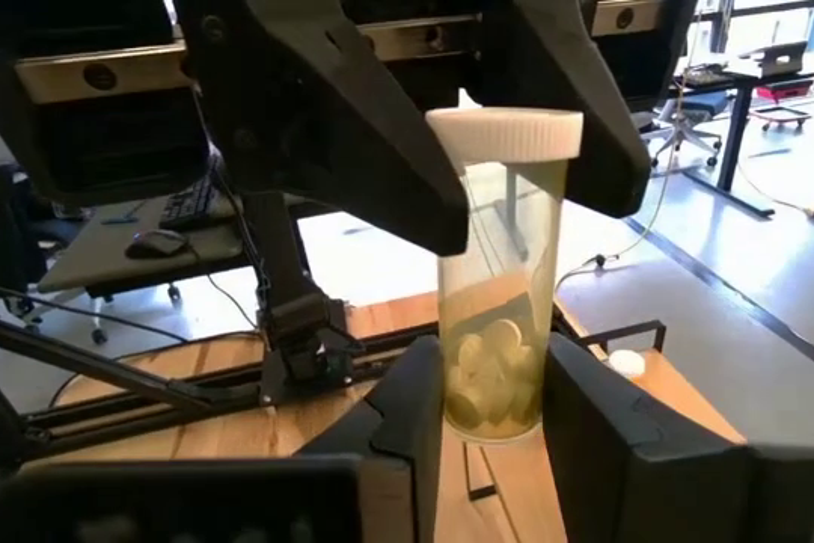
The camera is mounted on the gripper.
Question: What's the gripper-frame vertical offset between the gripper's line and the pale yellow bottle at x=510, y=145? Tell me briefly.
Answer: Moving 4.7 centimetres up aligns it.

